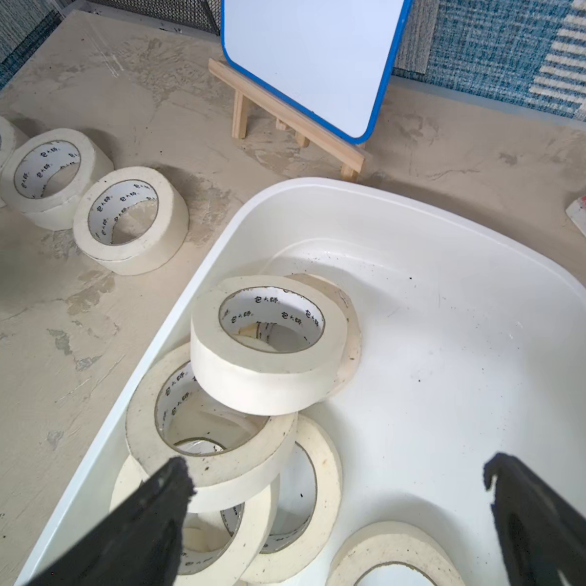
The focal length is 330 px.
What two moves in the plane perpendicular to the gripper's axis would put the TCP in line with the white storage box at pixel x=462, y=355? 121 mm right; 119 mm down
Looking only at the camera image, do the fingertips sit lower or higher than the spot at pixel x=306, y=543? higher
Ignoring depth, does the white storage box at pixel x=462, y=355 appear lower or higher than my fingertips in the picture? higher
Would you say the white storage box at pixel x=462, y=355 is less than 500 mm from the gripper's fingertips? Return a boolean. true
